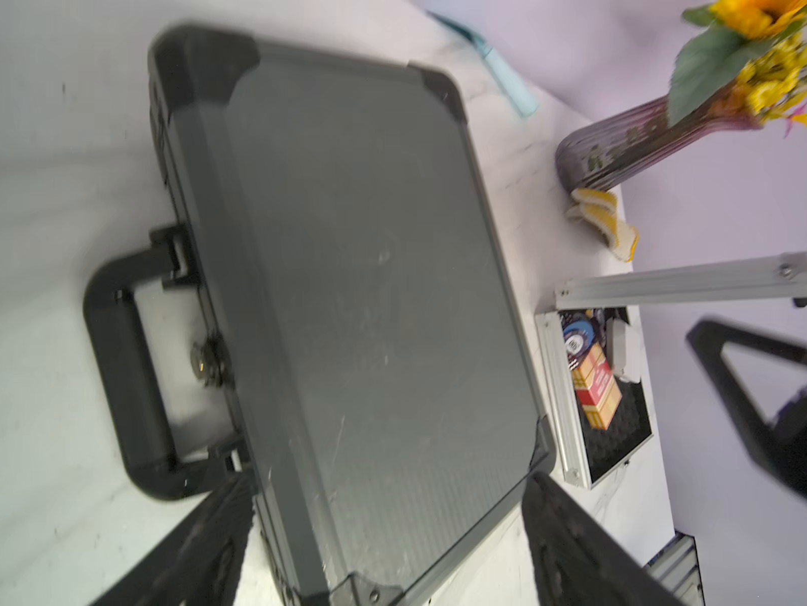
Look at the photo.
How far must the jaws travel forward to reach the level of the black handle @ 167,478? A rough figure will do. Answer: 7 centimeters more.
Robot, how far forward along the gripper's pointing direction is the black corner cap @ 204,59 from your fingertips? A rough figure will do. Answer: 13 centimeters or so.
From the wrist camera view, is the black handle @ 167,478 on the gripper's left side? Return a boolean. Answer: True
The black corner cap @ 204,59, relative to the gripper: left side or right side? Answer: Pretty sure it's left.
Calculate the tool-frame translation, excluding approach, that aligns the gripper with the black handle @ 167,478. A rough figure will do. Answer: To line the gripper up with the black handle @ 167,478 in its own frame, it should move 13 centimeters to the left and 9 centimeters down.
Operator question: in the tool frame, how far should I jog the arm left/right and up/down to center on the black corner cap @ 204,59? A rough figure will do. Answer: Move 9 centimeters to the left and 11 centimeters up.
